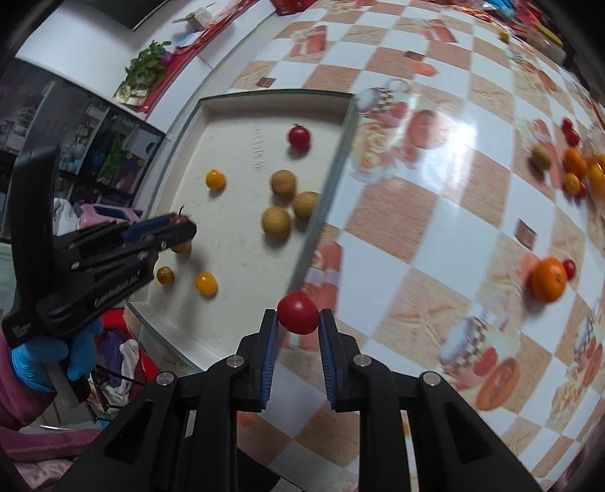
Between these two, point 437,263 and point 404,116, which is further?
point 404,116

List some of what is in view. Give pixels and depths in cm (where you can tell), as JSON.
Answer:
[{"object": "orange", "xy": [548, 279]}, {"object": "red cherry tomato", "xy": [298, 312], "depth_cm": 11.7}]

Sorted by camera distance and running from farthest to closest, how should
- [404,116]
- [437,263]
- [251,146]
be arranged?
[251,146] → [404,116] → [437,263]

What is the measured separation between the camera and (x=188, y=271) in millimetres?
246

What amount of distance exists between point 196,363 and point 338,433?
0.15 meters

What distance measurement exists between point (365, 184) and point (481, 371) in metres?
0.20

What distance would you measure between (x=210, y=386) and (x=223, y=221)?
0.20 metres

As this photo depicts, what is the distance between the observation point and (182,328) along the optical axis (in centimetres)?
24.4

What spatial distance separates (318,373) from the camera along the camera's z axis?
0.19 metres

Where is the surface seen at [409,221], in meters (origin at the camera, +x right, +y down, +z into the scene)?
(0.092, -0.031, 0.174)

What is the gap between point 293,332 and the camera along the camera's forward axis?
0.395 ft

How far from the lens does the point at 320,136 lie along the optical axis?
0.21 metres

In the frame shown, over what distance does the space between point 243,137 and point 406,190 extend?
18.7 cm

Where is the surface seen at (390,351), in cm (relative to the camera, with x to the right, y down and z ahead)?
(7.5, 7.5, 16.7)

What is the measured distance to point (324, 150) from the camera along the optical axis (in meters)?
0.20

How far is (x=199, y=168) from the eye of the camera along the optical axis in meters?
0.26

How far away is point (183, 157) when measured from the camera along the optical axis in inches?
10.26

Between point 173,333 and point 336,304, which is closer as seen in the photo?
point 336,304
